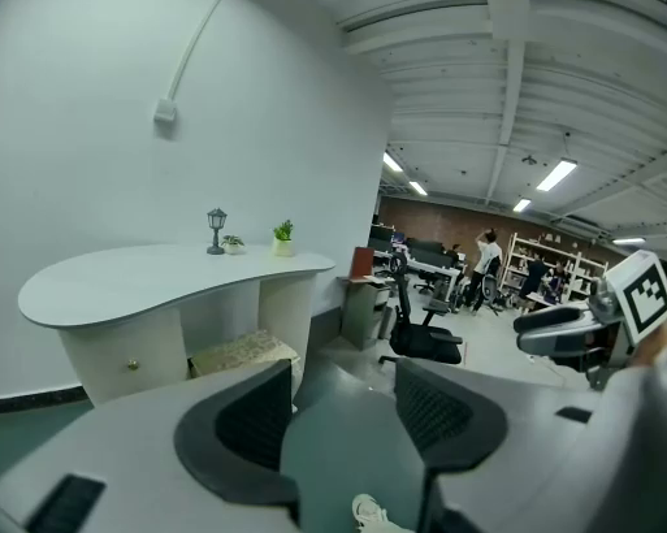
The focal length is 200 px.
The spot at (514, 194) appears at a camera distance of 350.6 centimetres.
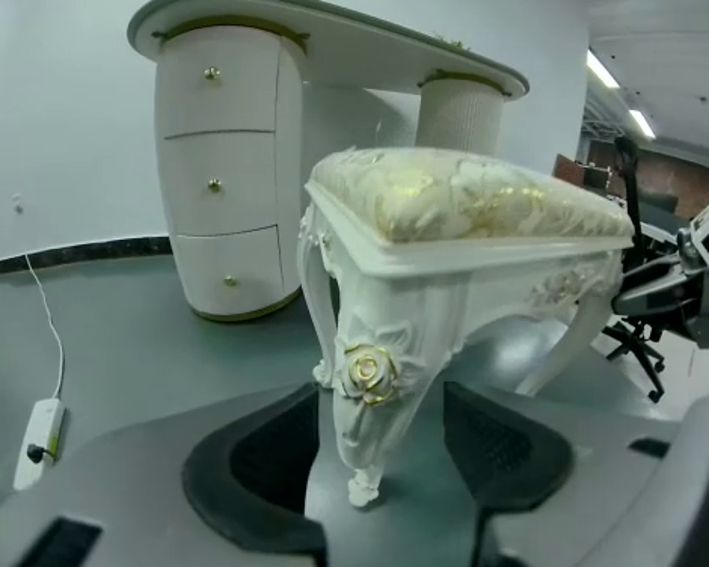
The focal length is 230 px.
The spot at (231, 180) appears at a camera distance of 39.2 centimetres.
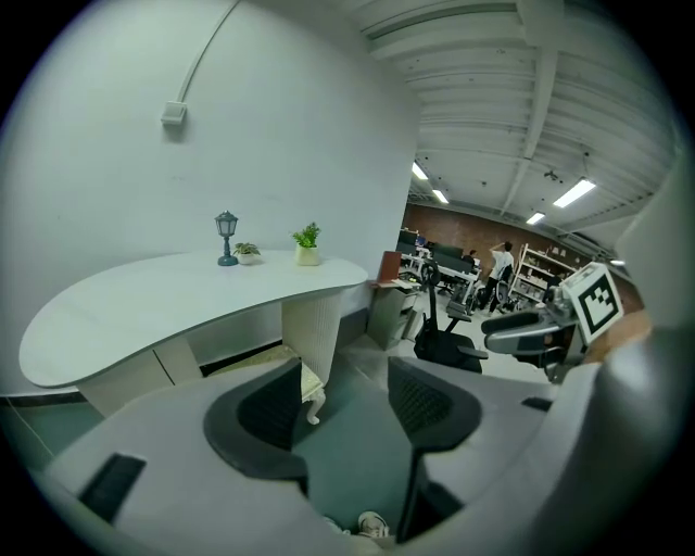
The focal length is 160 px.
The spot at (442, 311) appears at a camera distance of 304.9 centimetres.
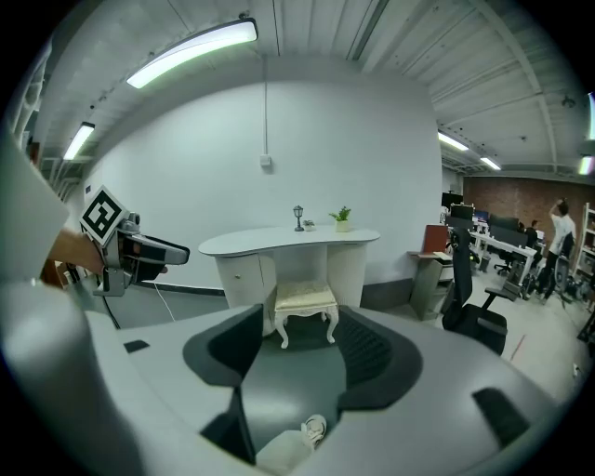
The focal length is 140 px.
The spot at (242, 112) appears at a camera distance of 102.2 centimetres.
